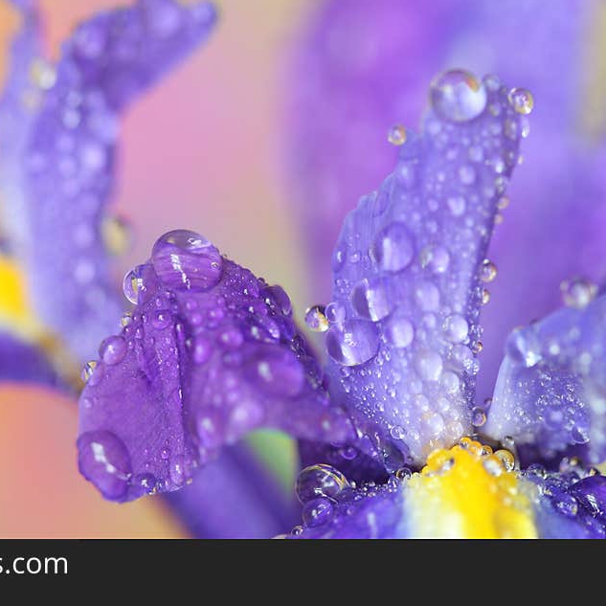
Can I get the width of the purple petal at (423, 265)?
0.9 cm
The purple petal at (423, 265) is how far from the camera?
a. 8.5 cm
b. 4.2 cm
a. 8.5 cm
